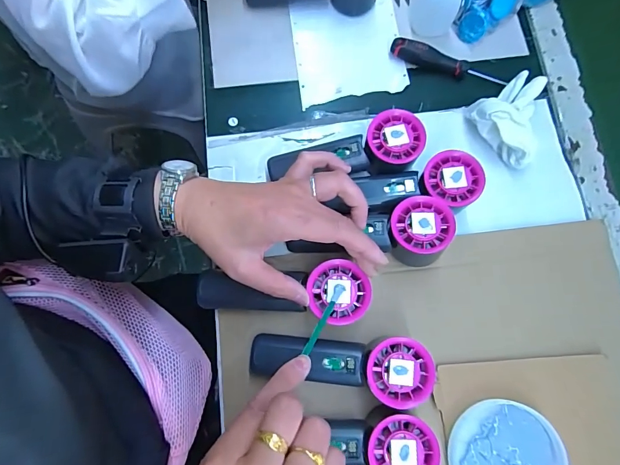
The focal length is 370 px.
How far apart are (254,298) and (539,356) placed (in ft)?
0.93

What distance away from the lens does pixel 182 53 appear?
60.0cm

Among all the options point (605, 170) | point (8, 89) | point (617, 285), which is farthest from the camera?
point (8, 89)

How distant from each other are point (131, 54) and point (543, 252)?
468mm

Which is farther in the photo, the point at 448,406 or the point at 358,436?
the point at 448,406

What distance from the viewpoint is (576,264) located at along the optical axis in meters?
0.39

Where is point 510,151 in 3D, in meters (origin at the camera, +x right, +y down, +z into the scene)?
(0.215, -0.087, 0.401)

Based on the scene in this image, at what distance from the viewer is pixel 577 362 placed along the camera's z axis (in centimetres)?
36.3

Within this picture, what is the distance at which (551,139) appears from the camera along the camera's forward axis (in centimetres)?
42.2

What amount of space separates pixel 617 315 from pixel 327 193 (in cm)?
32.6

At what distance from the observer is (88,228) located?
12.21 inches

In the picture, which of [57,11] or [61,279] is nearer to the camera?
[57,11]

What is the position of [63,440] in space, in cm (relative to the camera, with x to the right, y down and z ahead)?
(-12.8, 10.8, 19.2)

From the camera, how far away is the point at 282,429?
0.722 ft

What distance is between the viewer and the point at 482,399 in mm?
352

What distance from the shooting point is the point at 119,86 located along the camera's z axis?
40.2cm

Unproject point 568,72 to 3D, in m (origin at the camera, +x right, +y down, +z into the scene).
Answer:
(0.313, -0.193, 0.454)

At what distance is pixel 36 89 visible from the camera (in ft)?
4.00

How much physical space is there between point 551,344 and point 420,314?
130 mm

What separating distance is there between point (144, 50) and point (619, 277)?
1.827ft

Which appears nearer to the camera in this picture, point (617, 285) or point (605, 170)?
point (617, 285)

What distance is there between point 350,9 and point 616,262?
0.42 meters

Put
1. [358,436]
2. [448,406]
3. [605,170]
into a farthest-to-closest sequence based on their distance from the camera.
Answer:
[605,170] > [448,406] > [358,436]
